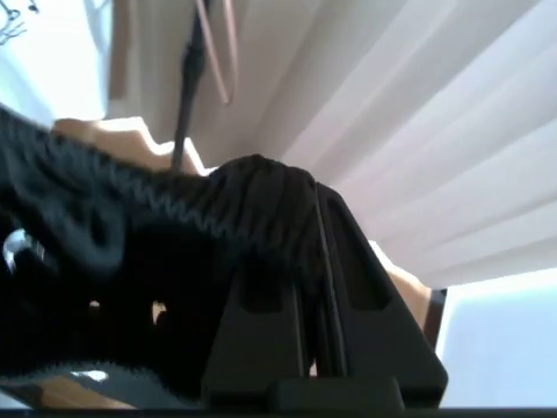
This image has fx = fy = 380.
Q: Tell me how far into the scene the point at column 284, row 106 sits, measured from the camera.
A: 99.5 cm, roughly.
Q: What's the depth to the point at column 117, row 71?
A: Somewhere near 104.9 cm.
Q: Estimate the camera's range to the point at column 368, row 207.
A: 123.0 cm.
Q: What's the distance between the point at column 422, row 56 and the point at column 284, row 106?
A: They're about 38.0 cm apart.
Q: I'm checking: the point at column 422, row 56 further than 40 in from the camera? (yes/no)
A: no
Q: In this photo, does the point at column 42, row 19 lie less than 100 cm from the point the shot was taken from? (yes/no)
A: yes
